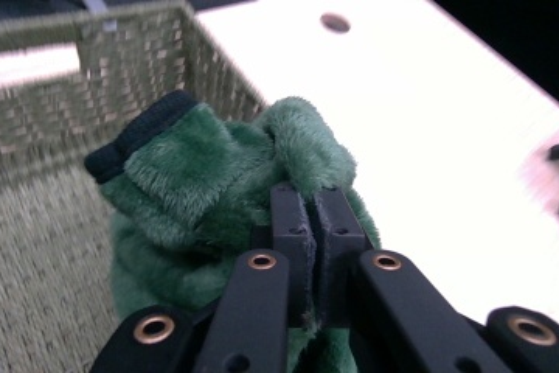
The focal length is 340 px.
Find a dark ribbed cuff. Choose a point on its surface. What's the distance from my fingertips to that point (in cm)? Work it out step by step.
Where the fingertips would meet: at (302, 209), depth ~ 11.4 cm
Dark ribbed cuff: at (137, 135), depth ~ 12.3 cm
Ahead = object depth - fingertip depth = 12.3 - 11.4 = 0.9 cm
Right of the fingertips ~ -5.9 cm
Down from the fingertips ~ -2.6 cm
Distance = sqrt(ahead**2 + right**2 + down**2) = sqrt(0.9**2 + (-5.9)**2 + (-2.6)**2) = 6.5 cm
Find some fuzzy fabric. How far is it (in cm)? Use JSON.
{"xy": [255, 187], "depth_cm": 12.4}
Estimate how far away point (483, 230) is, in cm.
37.6
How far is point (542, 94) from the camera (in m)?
0.556
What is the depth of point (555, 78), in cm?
115.5
